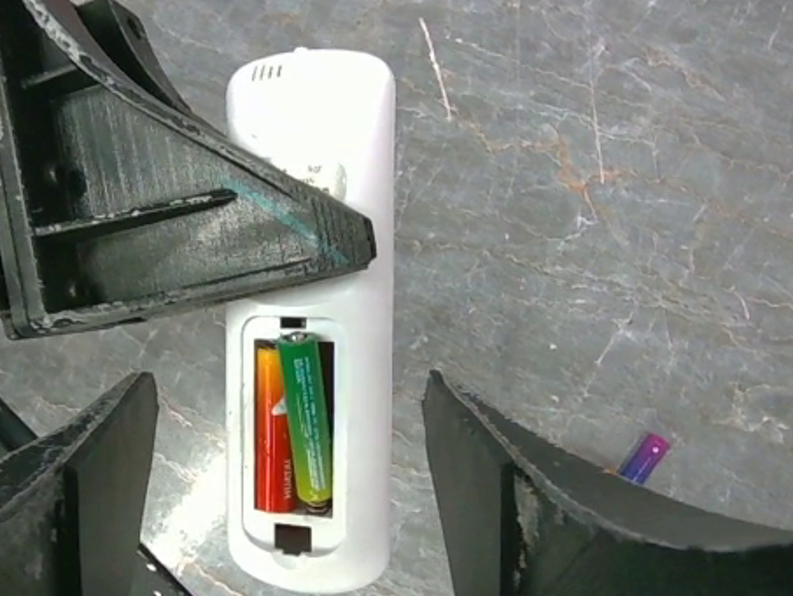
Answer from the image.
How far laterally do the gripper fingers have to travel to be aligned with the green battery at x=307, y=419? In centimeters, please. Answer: right by 0.5 centimeters
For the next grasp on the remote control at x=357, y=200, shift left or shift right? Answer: right
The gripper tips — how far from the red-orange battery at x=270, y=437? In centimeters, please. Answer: about 3.1 centimeters
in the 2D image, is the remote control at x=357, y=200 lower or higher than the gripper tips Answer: higher
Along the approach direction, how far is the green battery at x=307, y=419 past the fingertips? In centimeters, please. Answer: about 0.6 centimeters
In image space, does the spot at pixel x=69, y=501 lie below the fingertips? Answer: yes
